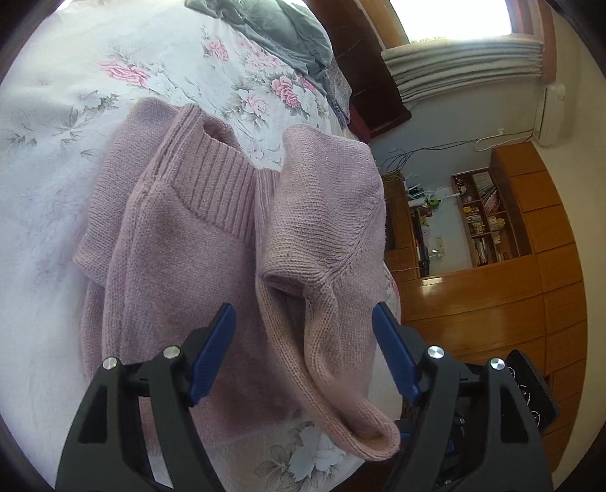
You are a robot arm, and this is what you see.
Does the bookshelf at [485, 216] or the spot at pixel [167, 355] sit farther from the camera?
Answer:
The bookshelf at [485, 216].
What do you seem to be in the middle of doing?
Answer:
I seem to be folding a piece of knitted clothing on a bed.
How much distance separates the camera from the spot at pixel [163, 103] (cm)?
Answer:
13.1 centimetres.
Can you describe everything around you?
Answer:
A pink knitted sweater lies partly folded on a white floral sheet, with my two gripper fingers in front of it and a grey-green cloth further back. Beyond the bed is a room with wooden cabinets, shelves holding books and other items, and some cables along the wall. A bright window with a gathered, pale curtain or blind is at the top.
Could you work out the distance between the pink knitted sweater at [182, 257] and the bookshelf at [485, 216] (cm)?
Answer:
289.6 centimetres.
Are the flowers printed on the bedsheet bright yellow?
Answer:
No, they're pink and white.
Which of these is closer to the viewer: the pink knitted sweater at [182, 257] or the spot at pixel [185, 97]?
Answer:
The pink knitted sweater at [182, 257].
